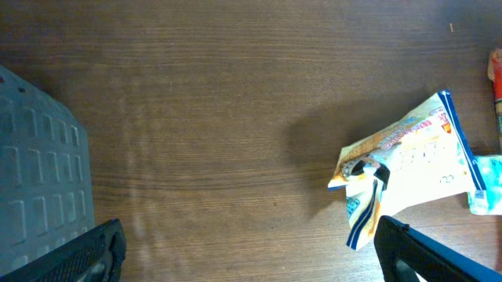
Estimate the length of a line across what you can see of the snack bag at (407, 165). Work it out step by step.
Physical span ~ 16.9 cm
Endpoints: (347, 194), (465, 138)
Span in pixels = sqrt((465 - 347)**2 + (194 - 138)**2) = 131 px
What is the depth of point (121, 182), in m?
0.310
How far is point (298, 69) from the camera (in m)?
0.346
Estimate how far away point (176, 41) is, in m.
0.336
